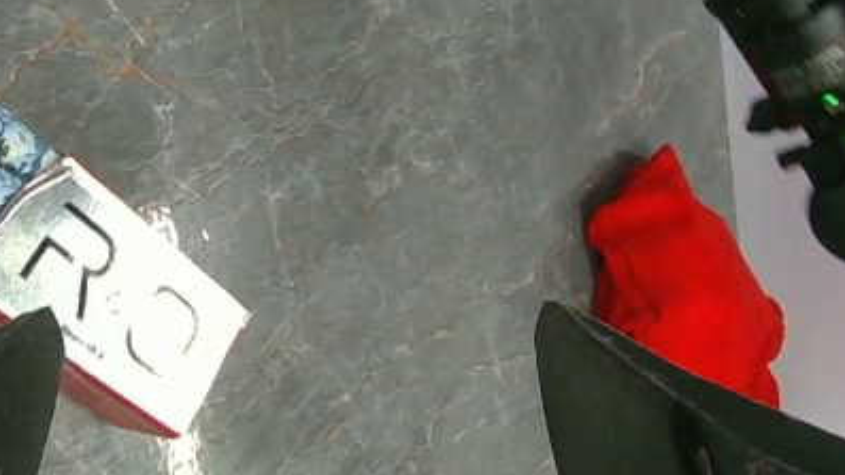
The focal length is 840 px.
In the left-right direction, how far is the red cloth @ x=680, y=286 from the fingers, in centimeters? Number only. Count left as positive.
-23.5

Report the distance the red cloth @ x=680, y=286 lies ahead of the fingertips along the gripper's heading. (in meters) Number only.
0.219

